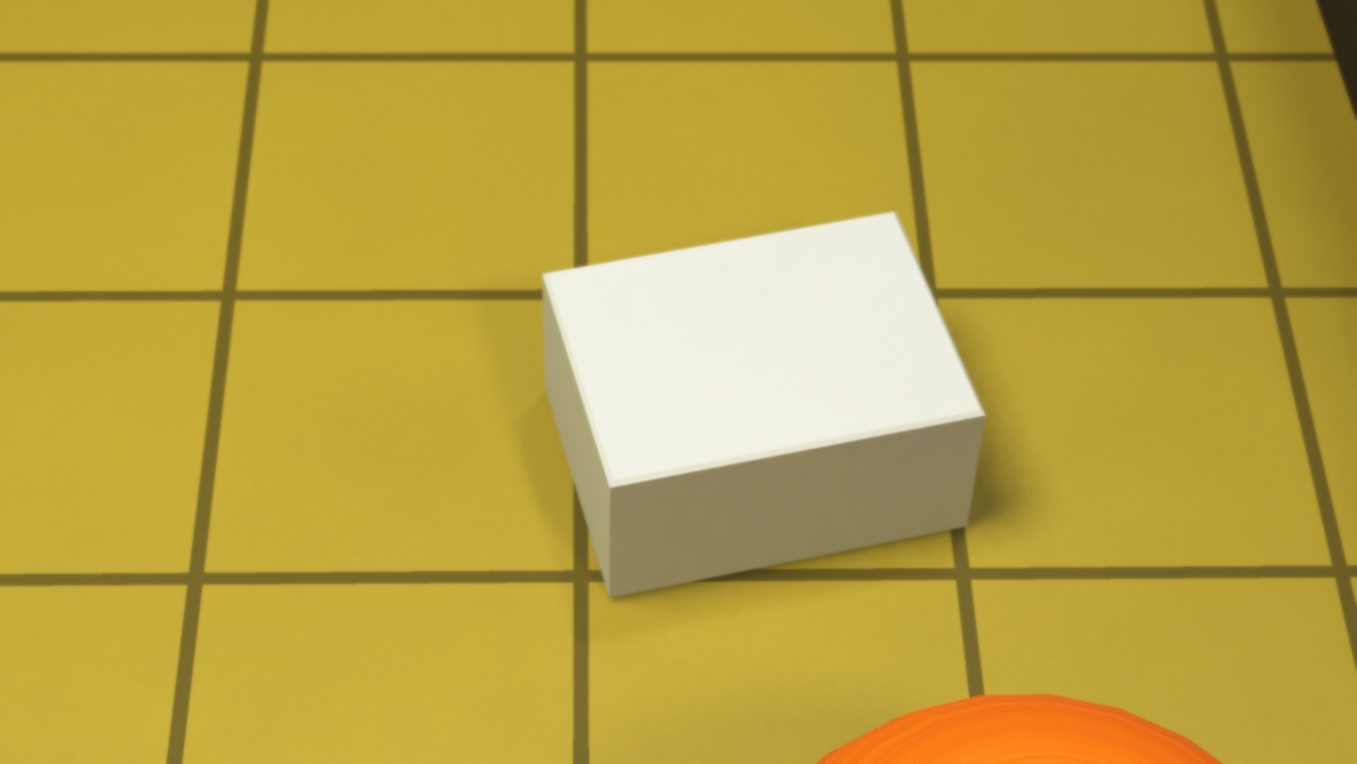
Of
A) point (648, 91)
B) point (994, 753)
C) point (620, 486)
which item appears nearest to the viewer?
point (994, 753)

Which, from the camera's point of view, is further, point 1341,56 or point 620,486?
point 1341,56

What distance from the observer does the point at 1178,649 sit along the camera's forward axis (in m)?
0.335

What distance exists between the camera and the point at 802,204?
0.384 m

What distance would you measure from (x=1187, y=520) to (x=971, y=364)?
0.122ft

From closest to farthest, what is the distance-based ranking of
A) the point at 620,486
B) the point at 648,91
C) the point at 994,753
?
the point at 994,753
the point at 620,486
the point at 648,91

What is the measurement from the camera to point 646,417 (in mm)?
327

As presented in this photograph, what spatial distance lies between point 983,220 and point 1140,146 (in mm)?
29

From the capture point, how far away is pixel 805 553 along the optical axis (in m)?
0.341

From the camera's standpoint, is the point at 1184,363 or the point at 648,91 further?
the point at 648,91

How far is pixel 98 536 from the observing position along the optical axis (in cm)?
34.3

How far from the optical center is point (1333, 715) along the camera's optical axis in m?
0.329

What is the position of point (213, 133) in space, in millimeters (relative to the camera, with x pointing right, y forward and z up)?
(-68, 391, 36)

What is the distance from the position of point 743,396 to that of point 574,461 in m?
0.028

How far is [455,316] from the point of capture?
36.9cm

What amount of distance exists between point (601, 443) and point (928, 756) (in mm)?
80

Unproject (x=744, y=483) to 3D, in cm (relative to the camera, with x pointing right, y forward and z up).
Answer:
(0.8, 32.7, -1.2)

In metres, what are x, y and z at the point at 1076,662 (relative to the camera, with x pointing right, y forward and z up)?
(0.049, 0.333, -0.035)

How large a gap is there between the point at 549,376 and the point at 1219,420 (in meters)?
0.090

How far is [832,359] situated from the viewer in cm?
33.4

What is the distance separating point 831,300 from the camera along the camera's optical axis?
340 mm

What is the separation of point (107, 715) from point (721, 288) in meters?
0.092
